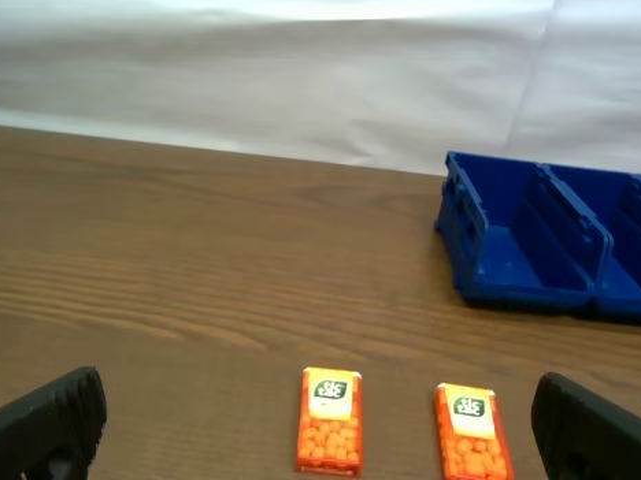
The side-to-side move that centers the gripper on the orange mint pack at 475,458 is 87 millimetres to the right.
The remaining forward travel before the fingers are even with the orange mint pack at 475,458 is 101 millimetres.
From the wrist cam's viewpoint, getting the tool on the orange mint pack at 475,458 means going down.
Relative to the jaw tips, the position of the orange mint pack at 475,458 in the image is lower.
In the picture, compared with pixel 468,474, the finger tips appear higher.
